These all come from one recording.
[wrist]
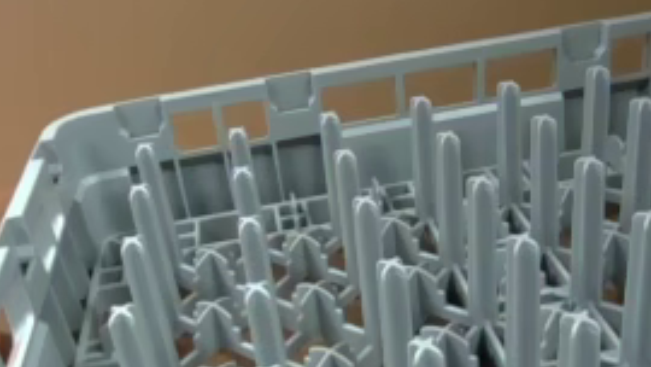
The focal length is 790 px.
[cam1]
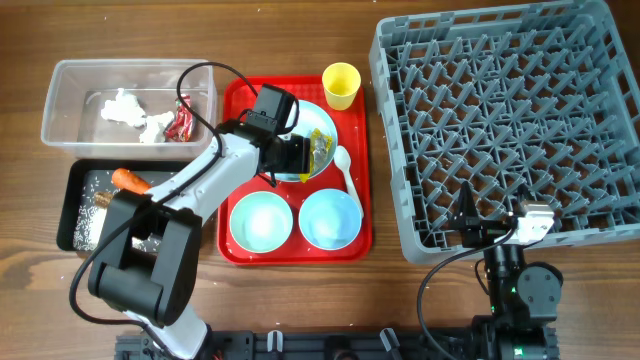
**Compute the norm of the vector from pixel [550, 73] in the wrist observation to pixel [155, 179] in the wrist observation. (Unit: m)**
0.263

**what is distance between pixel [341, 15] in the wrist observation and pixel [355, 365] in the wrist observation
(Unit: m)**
0.319

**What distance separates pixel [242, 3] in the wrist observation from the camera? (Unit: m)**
0.594

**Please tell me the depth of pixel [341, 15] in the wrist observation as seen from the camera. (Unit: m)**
0.603

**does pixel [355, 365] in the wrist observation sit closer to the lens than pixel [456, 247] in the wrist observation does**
Yes.

